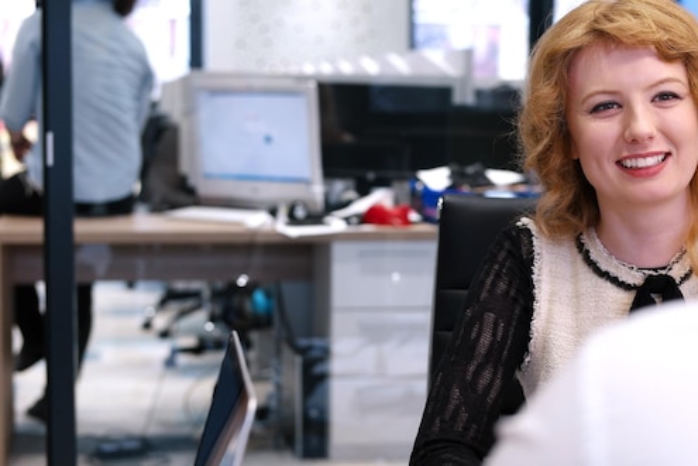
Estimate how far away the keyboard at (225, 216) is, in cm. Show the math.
Opposite edges: (165, 212), (272, 220)
Actual span ≈ 36.6 cm
Span in pixels = sqrt((272 - 165)^2 + (220 - 212)^2) = 107 px
Focal length ≈ 1240 px
Depth = focal length * actual span / span in pixels = 1240 * 36.6 / 107 = 424.1 cm
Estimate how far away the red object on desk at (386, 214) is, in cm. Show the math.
Opposite edges: (361, 218), (410, 221)
Actual span ≈ 16.7 cm
Span in pixels = sqrt((410 - 361)^2 + (221 - 218)^2) = 49 px
Depth = focal length * actual span / span in pixels = 1240 * 16.7 / 49 = 422.6 cm
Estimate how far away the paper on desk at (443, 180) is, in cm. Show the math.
Opposite edges: (419, 179), (522, 174)
Actual span ≈ 35.9 cm
Span in pixels = sqrt((522 - 419)^2 + (179 - 174)^2) = 103 px
Depth = focal length * actual span / span in pixels = 1240 * 35.9 / 103 = 432.2 cm
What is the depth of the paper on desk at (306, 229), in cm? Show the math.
Opposite edges: (276, 230), (347, 224)
Actual span ≈ 24.2 cm
Span in pixels = sqrt((347 - 276)^2 + (230 - 224)^2) = 71 px
Depth = focal length * actual span / span in pixels = 1240 * 24.2 / 71 = 422.6 cm
